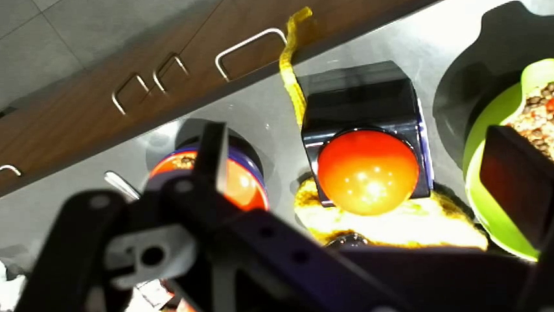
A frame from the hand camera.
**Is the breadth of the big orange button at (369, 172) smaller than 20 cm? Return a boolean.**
true

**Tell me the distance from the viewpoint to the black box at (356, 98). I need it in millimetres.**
473

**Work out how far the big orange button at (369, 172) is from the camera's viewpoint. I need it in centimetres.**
40.7

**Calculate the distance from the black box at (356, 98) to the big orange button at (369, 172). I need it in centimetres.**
9.0

